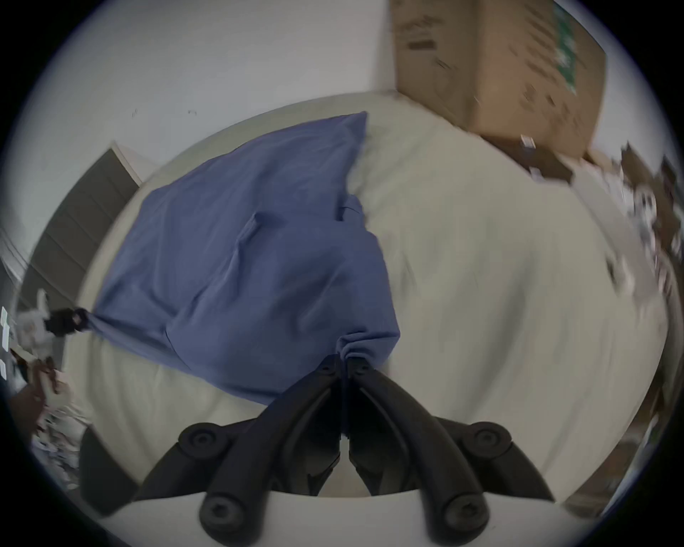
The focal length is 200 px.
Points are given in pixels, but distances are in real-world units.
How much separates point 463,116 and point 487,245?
0.366 meters

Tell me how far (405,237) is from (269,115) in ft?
2.336

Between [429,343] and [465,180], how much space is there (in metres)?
0.193

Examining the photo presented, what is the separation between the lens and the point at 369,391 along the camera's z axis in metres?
0.072

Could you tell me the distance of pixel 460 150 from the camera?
230 millimetres

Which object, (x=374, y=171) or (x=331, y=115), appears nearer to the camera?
(x=374, y=171)

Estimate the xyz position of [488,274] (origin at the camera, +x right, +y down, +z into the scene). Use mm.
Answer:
(114, 0, 131)

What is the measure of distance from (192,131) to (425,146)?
1.096 m

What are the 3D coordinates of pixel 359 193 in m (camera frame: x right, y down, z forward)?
(0.019, -0.085, 0.202)

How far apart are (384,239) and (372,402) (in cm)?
12.8

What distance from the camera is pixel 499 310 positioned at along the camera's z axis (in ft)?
0.380

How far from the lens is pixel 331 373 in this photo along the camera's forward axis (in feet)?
0.284

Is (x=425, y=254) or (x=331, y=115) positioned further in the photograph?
(x=331, y=115)

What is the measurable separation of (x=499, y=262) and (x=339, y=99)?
0.659 metres

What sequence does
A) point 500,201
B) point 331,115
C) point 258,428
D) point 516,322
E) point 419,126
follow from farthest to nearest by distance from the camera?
point 331,115 > point 419,126 > point 500,201 > point 516,322 > point 258,428

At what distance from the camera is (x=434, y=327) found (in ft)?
0.400

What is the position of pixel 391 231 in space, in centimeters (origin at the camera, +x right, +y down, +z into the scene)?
(4.2, -3.7, 16.8)

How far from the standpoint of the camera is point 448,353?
0.111m

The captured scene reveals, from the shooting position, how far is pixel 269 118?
496mm

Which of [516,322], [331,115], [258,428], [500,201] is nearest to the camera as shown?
[258,428]

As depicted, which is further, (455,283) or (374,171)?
(374,171)

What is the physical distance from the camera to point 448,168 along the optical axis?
0.206m

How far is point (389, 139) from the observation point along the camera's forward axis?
10.38 inches
